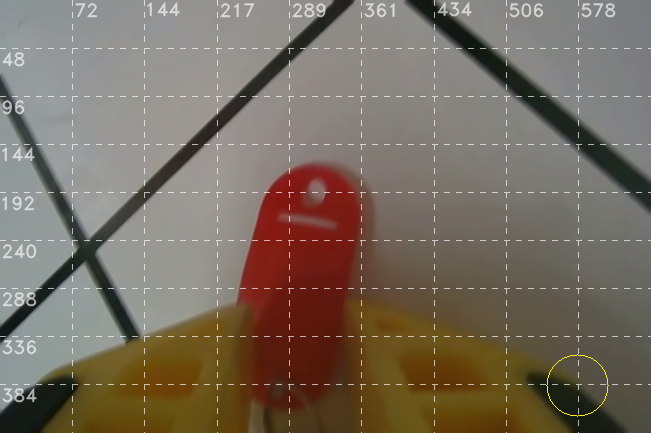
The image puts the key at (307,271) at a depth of 96 millimetres.
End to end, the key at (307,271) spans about 49 millimetres.
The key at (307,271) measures 22 millimetres across.
